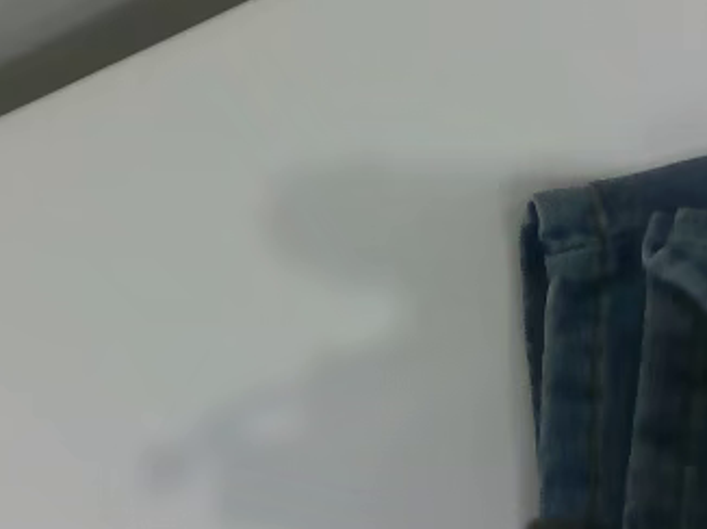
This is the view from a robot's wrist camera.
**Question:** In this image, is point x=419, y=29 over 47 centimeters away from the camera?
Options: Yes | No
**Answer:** No

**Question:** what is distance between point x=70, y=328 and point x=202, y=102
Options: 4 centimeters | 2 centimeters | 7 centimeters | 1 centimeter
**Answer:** 7 centimeters

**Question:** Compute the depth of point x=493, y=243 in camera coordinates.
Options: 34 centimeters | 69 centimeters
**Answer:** 34 centimeters

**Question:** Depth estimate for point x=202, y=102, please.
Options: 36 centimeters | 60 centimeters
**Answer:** 36 centimeters

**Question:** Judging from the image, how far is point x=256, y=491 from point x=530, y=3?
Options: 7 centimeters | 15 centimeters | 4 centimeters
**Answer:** 15 centimeters

